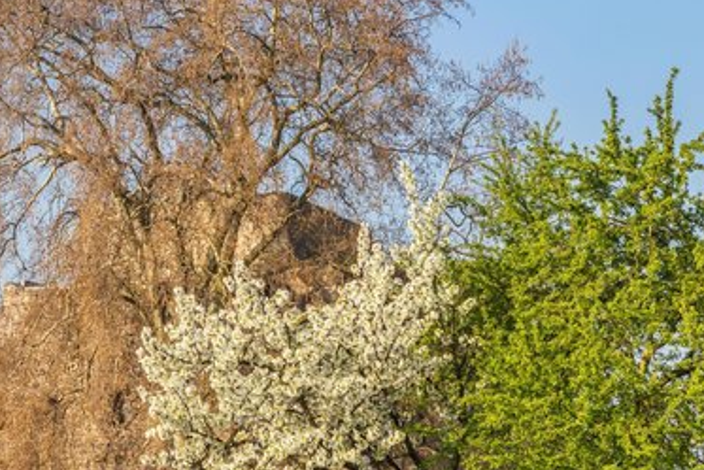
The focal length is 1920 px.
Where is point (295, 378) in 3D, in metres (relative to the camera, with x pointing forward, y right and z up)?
(29.66, -0.87, -2.21)

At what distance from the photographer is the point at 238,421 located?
30185 millimetres

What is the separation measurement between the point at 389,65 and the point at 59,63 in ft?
18.4

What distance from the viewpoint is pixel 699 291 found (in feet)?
93.1

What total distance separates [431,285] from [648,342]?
11.5 ft

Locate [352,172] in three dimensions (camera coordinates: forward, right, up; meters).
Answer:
(32.63, 0.00, 1.05)

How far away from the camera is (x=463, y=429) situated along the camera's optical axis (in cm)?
2945

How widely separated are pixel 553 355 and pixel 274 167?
20.8ft

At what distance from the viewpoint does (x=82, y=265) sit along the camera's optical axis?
31.1 meters

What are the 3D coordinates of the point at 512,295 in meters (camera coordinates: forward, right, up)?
(29.77, 2.47, -0.93)

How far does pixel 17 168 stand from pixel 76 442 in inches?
188

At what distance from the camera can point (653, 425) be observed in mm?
27591

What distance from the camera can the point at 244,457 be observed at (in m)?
30.0

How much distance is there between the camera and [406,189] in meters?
31.3

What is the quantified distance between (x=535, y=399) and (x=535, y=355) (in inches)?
37.9

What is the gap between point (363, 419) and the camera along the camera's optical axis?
97.2 ft

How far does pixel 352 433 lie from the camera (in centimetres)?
2967

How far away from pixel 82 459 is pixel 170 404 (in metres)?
3.98
